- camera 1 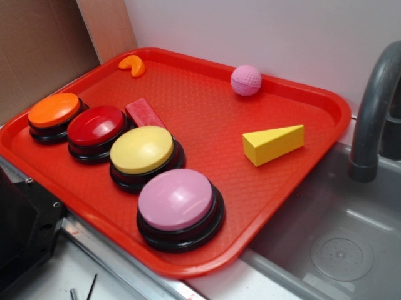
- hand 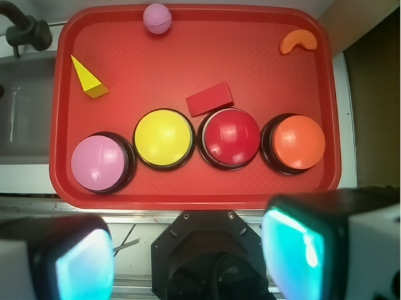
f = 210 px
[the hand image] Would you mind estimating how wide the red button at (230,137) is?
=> 79 millimetres.
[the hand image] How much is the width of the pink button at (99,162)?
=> 69 millimetres.
